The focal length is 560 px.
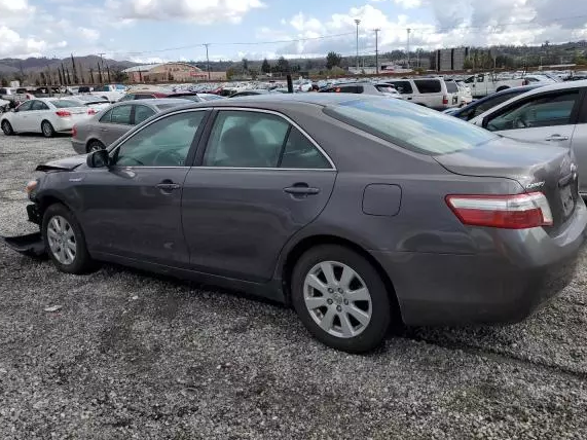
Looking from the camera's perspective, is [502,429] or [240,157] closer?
[502,429]

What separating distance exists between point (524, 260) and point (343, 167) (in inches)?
43.7

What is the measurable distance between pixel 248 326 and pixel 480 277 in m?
1.72

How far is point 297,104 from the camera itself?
3.72 meters

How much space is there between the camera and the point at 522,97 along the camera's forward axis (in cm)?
668

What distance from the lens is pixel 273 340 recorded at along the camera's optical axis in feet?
12.2

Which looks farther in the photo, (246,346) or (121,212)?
(121,212)

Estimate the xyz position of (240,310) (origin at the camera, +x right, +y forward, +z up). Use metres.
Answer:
(-0.40, 4.23, -0.69)

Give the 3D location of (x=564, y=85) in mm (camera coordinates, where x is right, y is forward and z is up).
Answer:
(3105, 6462, 1536)

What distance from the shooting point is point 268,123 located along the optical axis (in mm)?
3750

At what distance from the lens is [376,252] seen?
3129 millimetres

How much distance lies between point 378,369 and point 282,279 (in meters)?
0.82

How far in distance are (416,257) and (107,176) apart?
2.74 m

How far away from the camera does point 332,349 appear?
3.53 m

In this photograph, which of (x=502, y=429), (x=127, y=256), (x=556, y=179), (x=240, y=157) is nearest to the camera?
(x=502, y=429)

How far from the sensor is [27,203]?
8.62 meters

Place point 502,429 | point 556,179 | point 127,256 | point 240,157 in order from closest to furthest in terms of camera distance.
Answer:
1. point 502,429
2. point 556,179
3. point 240,157
4. point 127,256

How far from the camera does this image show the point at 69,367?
3472 mm

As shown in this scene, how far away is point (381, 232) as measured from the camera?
3.09 meters

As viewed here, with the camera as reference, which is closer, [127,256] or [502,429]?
[502,429]

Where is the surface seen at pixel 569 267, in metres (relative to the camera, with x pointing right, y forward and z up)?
(1.53, 3.14, -0.26)

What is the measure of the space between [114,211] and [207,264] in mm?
1049

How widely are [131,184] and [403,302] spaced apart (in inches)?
92.1
